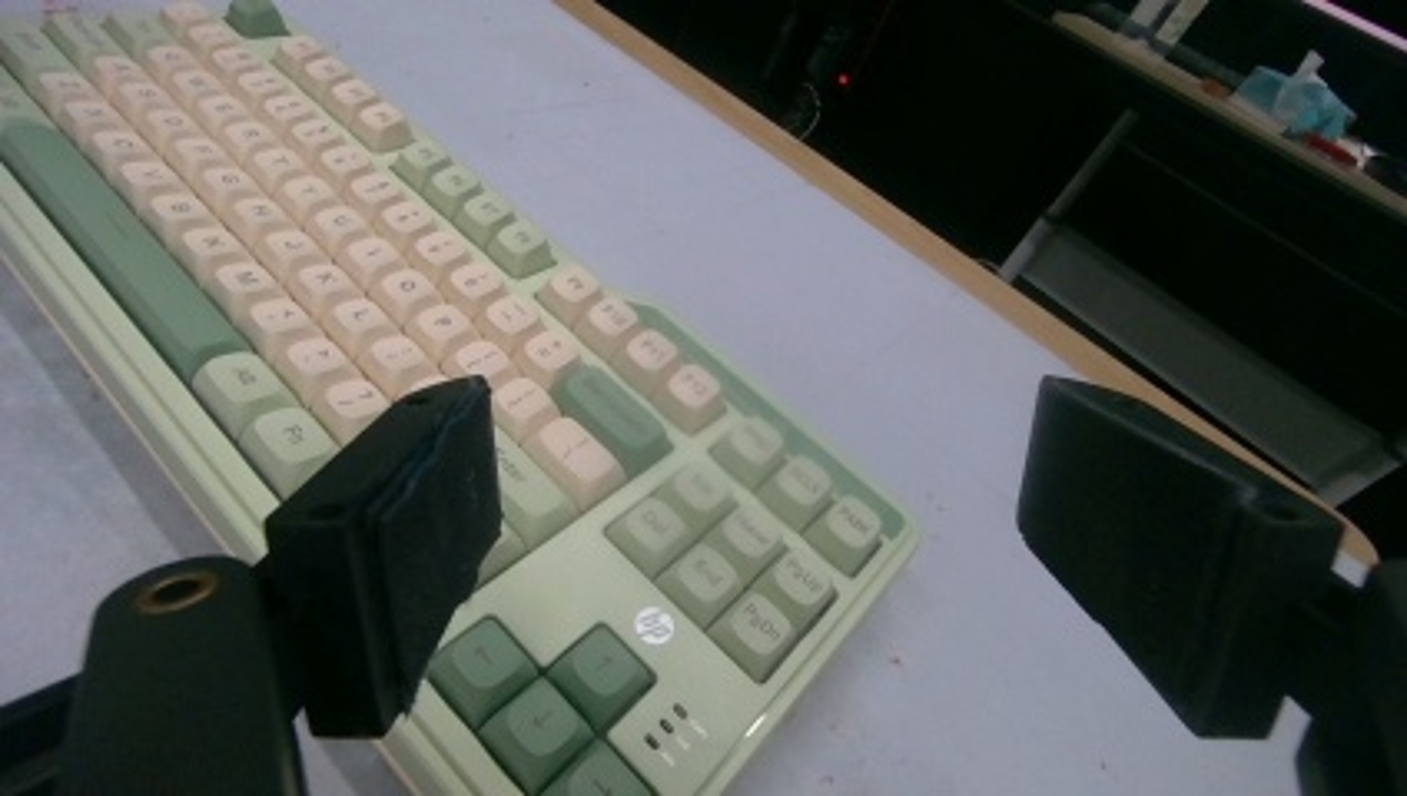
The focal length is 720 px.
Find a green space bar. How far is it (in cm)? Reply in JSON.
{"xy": [174, 313], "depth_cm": 19.5}
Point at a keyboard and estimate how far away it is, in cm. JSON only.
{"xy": [280, 270], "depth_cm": 22.1}
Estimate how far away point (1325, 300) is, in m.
1.35
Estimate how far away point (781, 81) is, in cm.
186.0
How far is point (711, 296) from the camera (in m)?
0.34
